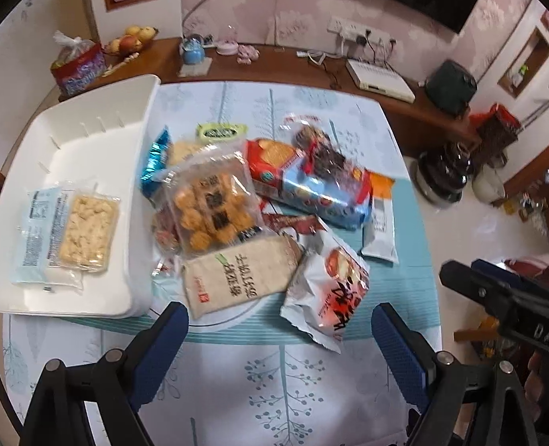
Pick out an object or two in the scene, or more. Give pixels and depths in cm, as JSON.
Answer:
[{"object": "blue-and-red biscuit box", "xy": [318, 192], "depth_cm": 26.8}, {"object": "red-and-white pouch", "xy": [330, 288], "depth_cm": 22.0}, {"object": "beige cracker pack", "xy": [239, 276], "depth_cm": 24.2}, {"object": "white tray", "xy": [91, 156], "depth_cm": 30.7}, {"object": "tree-print tablecloth", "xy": [287, 387], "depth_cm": 21.5}, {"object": "cookie bag", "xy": [211, 204], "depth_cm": 24.1}]

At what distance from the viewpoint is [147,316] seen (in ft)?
0.755

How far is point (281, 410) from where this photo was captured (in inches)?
7.99

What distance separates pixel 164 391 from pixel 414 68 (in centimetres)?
170.9

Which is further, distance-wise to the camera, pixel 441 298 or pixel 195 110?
pixel 441 298

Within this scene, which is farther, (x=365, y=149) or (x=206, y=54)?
(x=206, y=54)

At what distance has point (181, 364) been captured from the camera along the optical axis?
0.700 feet

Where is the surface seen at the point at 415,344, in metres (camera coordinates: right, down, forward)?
(0.053, 0.044, 0.073)

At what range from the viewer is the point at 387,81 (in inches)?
38.84

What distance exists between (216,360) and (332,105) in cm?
43.8

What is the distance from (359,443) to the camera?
186 millimetres

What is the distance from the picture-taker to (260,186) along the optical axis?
280mm

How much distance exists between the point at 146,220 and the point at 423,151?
4.830ft

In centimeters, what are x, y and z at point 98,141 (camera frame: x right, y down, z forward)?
(-29.3, -14.2, 32.0)

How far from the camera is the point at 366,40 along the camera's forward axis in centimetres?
94.8

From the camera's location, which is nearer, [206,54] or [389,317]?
[389,317]

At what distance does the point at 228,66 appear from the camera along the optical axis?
91.6 cm
